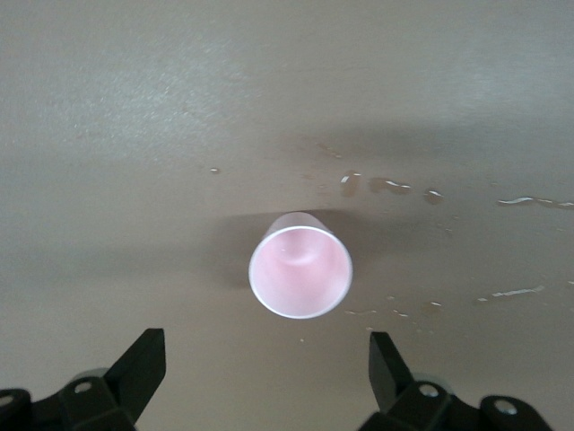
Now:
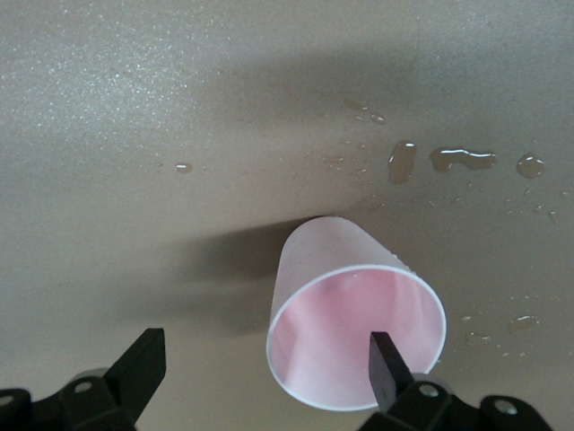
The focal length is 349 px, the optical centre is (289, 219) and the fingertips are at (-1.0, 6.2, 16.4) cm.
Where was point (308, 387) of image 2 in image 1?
[269, 298]
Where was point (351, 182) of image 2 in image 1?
[317, 192]
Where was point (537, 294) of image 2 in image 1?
[440, 287]
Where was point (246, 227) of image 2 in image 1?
[247, 213]
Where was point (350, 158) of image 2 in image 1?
[318, 177]
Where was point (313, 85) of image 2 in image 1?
[299, 132]
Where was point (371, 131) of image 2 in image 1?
[332, 162]
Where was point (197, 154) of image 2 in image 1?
[225, 164]
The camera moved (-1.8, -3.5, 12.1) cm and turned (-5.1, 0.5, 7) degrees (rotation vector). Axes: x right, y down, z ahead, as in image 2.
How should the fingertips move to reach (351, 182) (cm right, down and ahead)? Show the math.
In image 1: (317, 192)
Lens distortion: small
Without the rotation = (317, 192) rotated by (5.1, -0.5, -7) degrees = (309, 157)
Disparity in x = 309 - 351 = -42 px
Pixels from centre = 309 - 289 = 20 px
Depth = (focal length * move right - pixels from centre * move ahead) / disparity = (349 * (-1.8) - 20 * 12.1) / (-42) = (-628.2 - 242) / (-42) = -870.2 / (-42) = 20.7 cm
Right of the camera = (x - centre x) * depth / focal length = (351 - 289) * 20.7 / 349 = 3.7 cm
Down from the camera = (y - centre y) * depth / focal length = (182 - 219) * 20.7 / 349 = -2.2 cm
From the fingertips = (right, down, depth) - fingertips = (3.7, -2.2, 20.7) - (-1.0, 6.2, 16.4) = (4.7, -8.4, 4.3) cm
Is that point where the fingertips would close? no
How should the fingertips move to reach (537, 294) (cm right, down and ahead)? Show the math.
In image 1: (440, 287)
Lens distortion: small
Without the rotation = (440, 287) rotated by (5.1, -0.5, -7) degrees = (440, 237)
Disparity in x = 440 - 537 = -97 px
Pixels from centre = 440 - 289 = 151 px
Depth = (focal length * move right - pixels from centre * move ahead) / disparity = (349 * (-1.8) - 151 * 12.1) / (-97) = (-628.2 - 1827.1) / (-97) = -2455.3 / (-97) = 25.3 cm
Right of the camera ≈ 18.2 cm
Down from the camera ≈ 5.6 cm
From the fingertips = (right, down, depth) - fingertips = (18.2, 5.6, 25.3) - (-1.0, 6.2, 16.4) = (19.2, -0.6, 8.9) cm
Is that point where the fingertips would close? no
